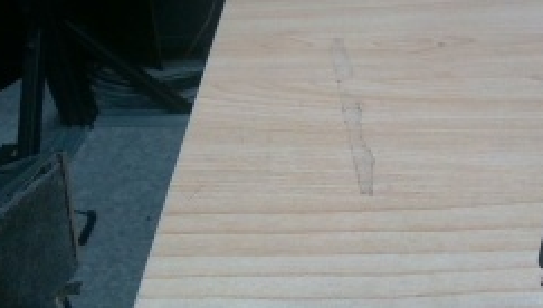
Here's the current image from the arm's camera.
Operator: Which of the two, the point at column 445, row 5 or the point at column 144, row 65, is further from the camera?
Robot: The point at column 144, row 65.
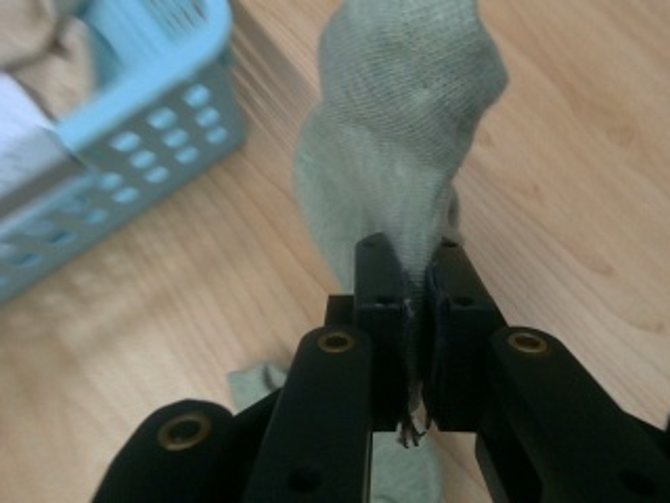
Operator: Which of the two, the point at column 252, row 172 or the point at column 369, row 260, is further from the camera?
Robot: The point at column 252, row 172.
